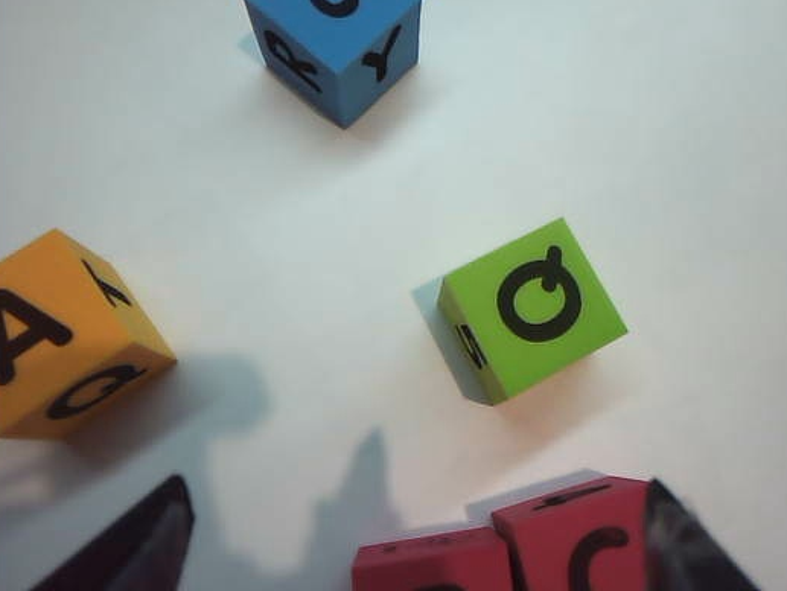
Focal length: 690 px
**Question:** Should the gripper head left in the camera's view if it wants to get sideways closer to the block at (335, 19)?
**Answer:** yes

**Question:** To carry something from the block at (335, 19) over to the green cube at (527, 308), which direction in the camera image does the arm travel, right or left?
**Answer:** right

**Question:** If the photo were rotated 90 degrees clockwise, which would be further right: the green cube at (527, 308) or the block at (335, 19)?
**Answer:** the block

